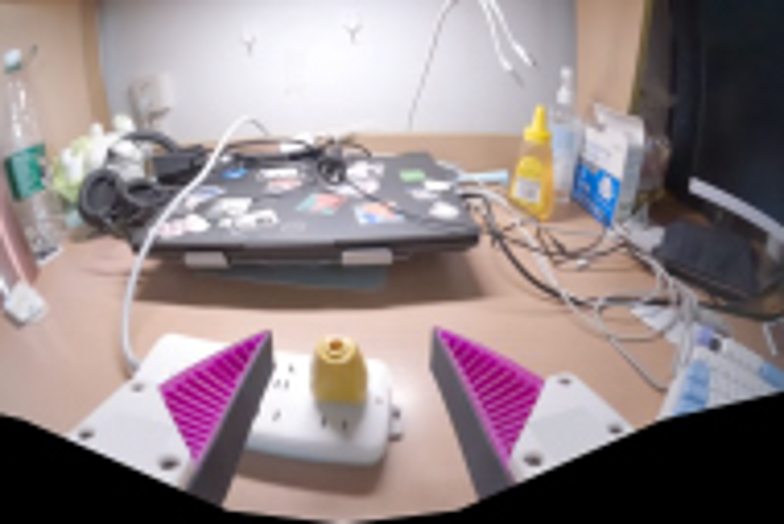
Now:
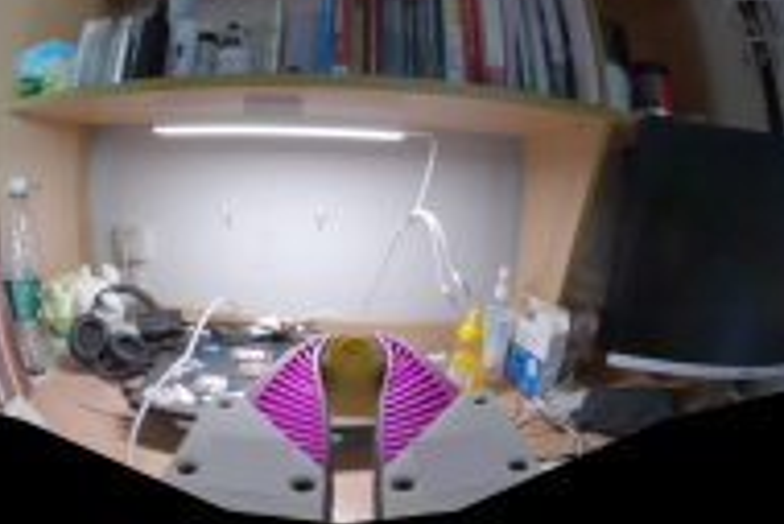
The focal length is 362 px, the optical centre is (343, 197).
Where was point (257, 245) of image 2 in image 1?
[285, 68]
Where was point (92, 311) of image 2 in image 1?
[104, 166]
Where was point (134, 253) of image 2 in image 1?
[153, 104]
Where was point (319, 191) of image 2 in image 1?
[349, 2]
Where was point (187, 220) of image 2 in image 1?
[206, 57]
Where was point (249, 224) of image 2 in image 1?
[274, 47]
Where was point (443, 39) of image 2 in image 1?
out of view
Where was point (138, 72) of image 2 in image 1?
out of view
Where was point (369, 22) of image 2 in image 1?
out of view
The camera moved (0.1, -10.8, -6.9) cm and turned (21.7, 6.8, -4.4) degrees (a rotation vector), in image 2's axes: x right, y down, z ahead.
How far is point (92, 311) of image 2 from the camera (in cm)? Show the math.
Match in image 1: (104, 166)
Lens distortion: too large to triangulate
Depth by eye ≈ 50.4 cm
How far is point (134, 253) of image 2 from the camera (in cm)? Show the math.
Match in image 1: (153, 104)
Lens distortion: too large to triangulate
Depth by eye ≈ 76.7 cm
